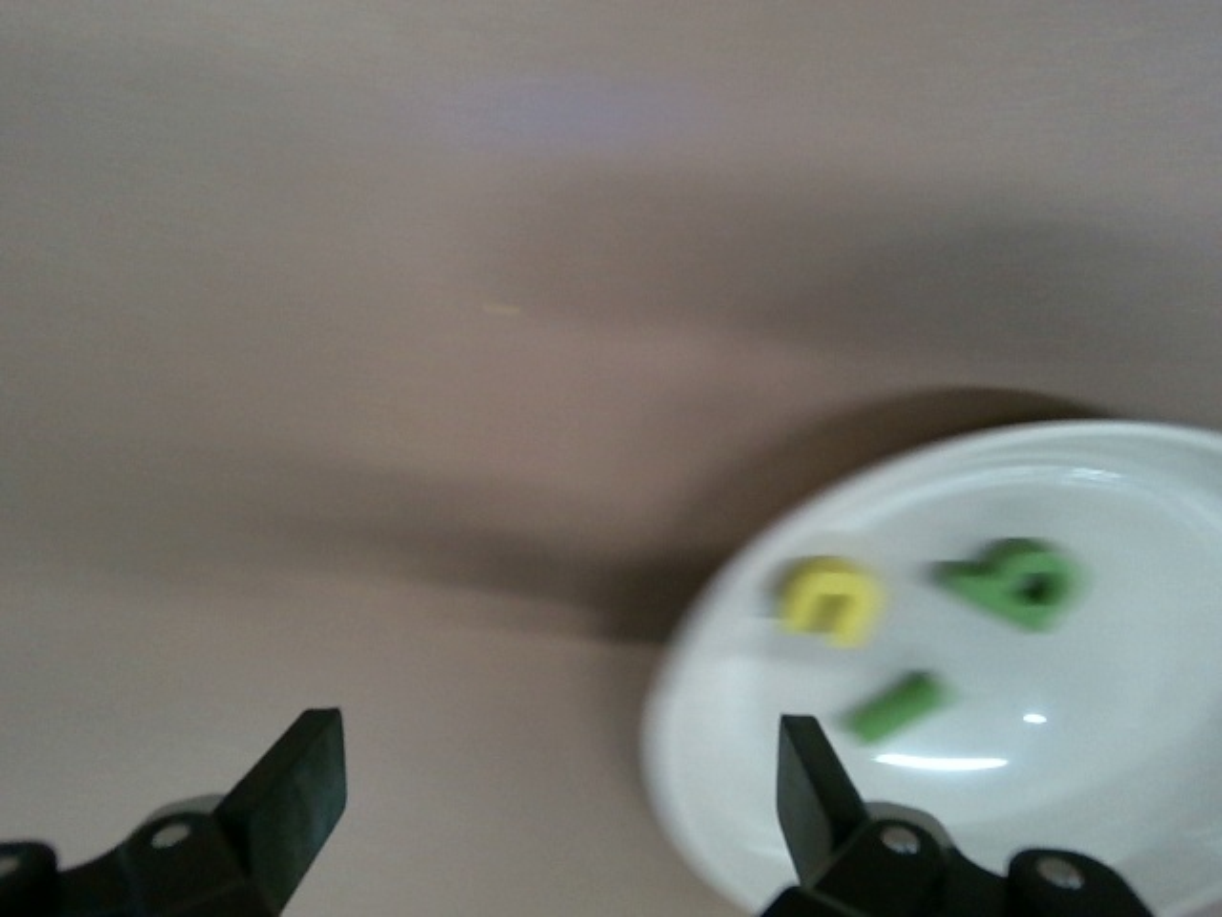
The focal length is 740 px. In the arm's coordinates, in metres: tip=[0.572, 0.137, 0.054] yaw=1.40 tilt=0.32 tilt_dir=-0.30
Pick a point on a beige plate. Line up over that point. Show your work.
Beige plate: pixel (1146, 480)
Going straight down, the gripper lands at: (584, 580)
Error right in the image: about 0.141 m
Error up in the image: about 0.041 m
Image right, in the arm's axes = (cos(yaw), sin(yaw)) = (cos(1.40), sin(1.40)) = (0.170, 0.985)
Image up, in the arm's axes = (-sin(yaw), cos(yaw)) = (-0.985, 0.170)
Move = error right * image right + error up * image up = 0.141 * (0.170, 0.985) + 0.041 * (-0.985, 0.170) = (-0.016, 0.146) m
Target = tip + move = (0.572, 0.137) + (-0.016, 0.146) = (0.556, 0.283) m
Length of the move = sqrt((-0.016)^2 + 0.146^2) = 0.147 m
Already lined up (within 0.02 m)? 0.147 >= 0.02, so no
